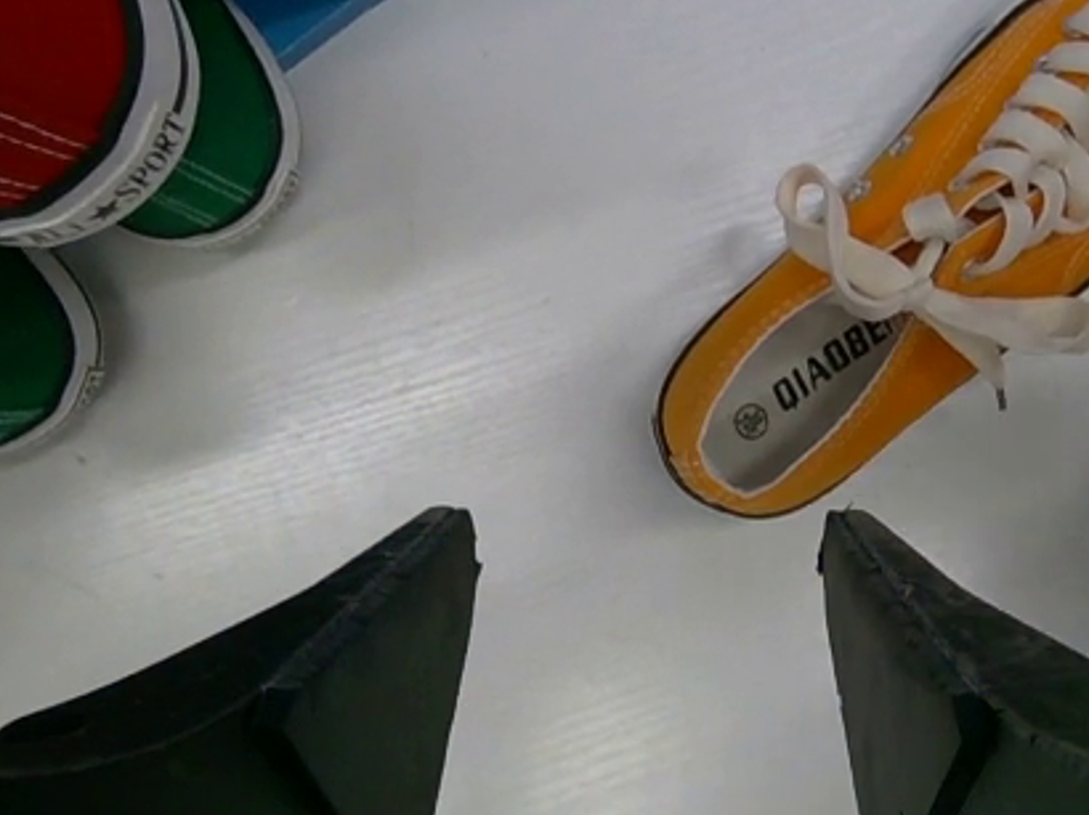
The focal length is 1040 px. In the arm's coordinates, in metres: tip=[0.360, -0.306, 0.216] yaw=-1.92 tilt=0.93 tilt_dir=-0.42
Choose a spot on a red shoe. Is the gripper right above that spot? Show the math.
Red shoe: pixel (9, 41)
Where the gripper would land: (616, 484)
Error right in the picture ≈ -0.095 m
Error up in the picture ≈ 0.073 m
Picture right, in the arm's axes = (cos(yaw), sin(yaw)) = (cos(-1.92), sin(-1.92)) = (-0.342, -0.940)
Picture up, in the arm's axes = (-sin(yaw), cos(yaw)) = (0.940, -0.342)
Move = error right × picture right + error up × picture up = -0.095 × (-0.342, -0.940) + 0.073 × (0.940, -0.342) = (0.101, 0.064) m
New position = tip + move = (0.360, -0.306) + (0.101, 0.064) = (0.461, -0.242) m
Distance to move = √(0.101² + 0.064²) = 0.120 m
Lined up (within 0.02 m)? 0.120 ≥ 0.02, so no
